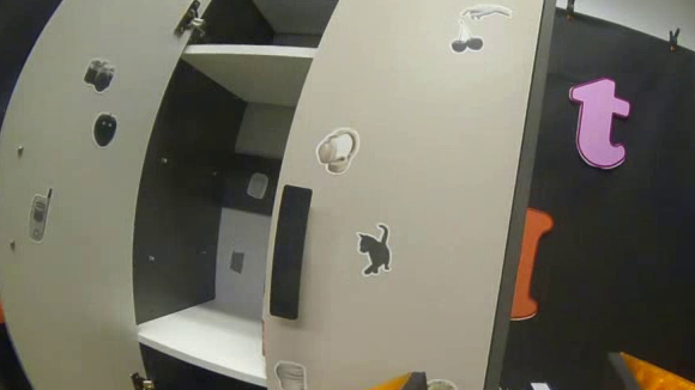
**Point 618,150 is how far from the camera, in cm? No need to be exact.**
The camera is 86 cm from point 618,150.

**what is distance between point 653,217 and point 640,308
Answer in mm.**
Around 309 mm.

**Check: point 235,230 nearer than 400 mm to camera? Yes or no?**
No

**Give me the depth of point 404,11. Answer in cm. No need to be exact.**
Maybe 42 cm.

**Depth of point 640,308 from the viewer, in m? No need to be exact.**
Its depth is about 0.79 m.

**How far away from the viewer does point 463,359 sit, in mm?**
Depth: 358 mm.

